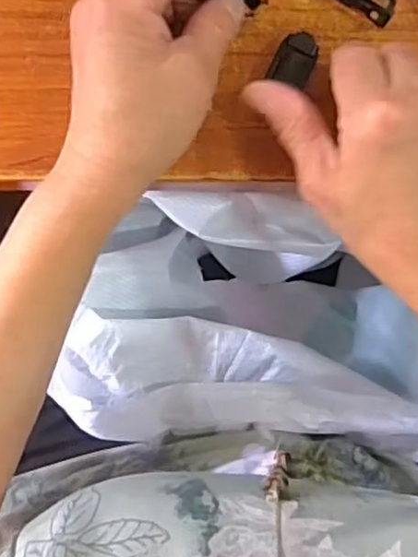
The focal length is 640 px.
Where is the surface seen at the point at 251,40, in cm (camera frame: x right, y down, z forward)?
(2.4, -13.6, 35.6)

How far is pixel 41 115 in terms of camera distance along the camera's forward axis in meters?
0.350

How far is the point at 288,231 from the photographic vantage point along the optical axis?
441mm

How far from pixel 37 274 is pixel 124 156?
0.225ft

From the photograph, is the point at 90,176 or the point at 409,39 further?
the point at 409,39

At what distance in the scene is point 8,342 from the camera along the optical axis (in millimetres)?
315

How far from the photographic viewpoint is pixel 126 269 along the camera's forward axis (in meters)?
0.433

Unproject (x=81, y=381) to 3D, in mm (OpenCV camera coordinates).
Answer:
(-84, 67, 441)

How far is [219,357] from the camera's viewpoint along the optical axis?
453 millimetres

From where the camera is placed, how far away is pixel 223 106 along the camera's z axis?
0.353m

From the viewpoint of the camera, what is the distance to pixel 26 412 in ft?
1.124

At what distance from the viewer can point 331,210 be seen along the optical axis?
30.0 centimetres

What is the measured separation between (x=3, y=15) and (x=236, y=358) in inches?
10.22

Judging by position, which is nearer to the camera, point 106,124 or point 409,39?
point 106,124

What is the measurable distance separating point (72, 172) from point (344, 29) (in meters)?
0.178

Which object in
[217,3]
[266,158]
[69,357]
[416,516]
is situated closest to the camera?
[416,516]

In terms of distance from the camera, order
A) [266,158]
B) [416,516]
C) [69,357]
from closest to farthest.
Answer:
1. [416,516]
2. [266,158]
3. [69,357]

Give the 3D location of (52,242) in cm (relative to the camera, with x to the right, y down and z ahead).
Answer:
(-7.2, -1.8, 30.4)

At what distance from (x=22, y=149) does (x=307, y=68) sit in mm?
161

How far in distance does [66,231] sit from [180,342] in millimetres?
166

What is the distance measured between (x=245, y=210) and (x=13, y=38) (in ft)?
0.578

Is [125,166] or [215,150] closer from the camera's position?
[125,166]

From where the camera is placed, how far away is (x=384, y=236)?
29.0 cm
